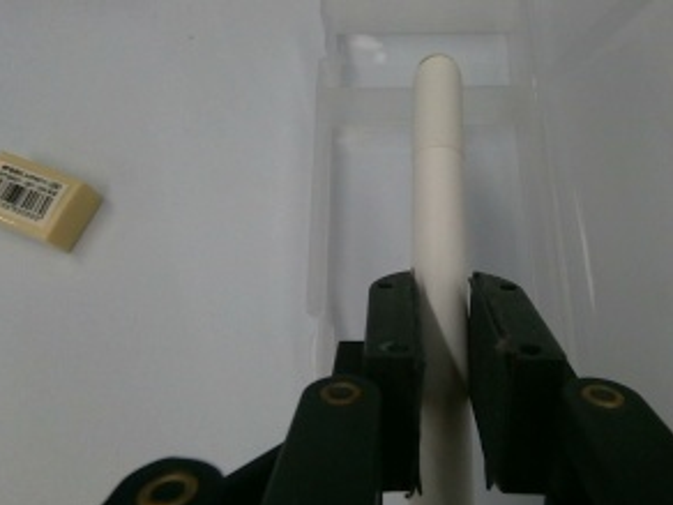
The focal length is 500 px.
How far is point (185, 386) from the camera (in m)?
0.153
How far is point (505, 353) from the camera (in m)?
0.072
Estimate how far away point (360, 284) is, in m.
0.162
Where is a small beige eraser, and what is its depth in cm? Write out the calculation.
Position in the image: (40, 201)
Edges: (21, 230), (46, 168)
Apparent size = √((46 - 21)² + (230 - 168)²) = 67 px
True size ≈ 2.2 cm
Depth = focal length · true size / apparent size = 500 · 2.2 / 67 = 16.4 cm
